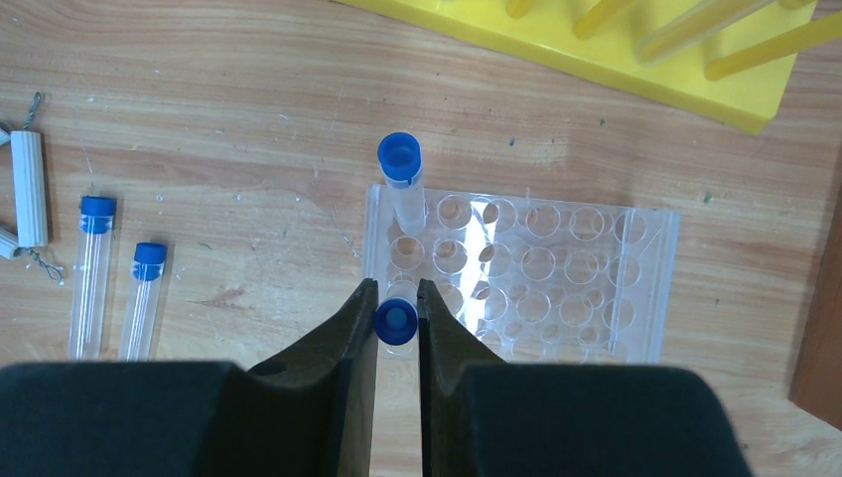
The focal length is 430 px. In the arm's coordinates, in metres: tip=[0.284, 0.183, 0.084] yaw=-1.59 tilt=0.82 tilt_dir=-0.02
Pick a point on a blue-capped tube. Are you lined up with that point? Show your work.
Blue-capped tube: pixel (395, 321)
Where the gripper would land if lowered straight down: (406, 269)
Error right in the image ≈ 0.000 m
Error up in the image ≈ -0.003 m
Image right, in the arm's axes = (cos(yaw), sin(yaw)) = (cos(-1.59), sin(-1.59)) = (-0.019, -1.000)
Image up, in the arm's axes = (-sin(yaw), cos(yaw)) = (1.000, -0.019)
Move = error right × image right + error up × image up = 0.000 × (-0.019, -1.000) + (-0.003) × (1.000, -0.019) = (-0.003, 0.000) m
Goal = tip + move = (0.284, 0.183) + (-0.003, 0.000) = (0.281, 0.183) m
Length of the move = √((-0.003)² + 0.000²) = 0.003 m
Lined up (within 0.02 m)? 0.003 < 0.02, so yes
